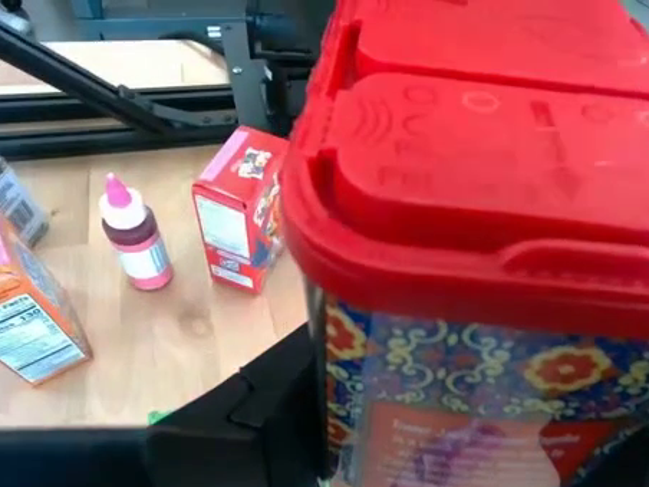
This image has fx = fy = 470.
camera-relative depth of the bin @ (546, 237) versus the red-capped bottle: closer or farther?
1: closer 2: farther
1

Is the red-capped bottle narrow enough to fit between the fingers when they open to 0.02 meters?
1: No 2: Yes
1

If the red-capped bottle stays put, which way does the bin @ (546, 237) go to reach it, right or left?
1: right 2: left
2

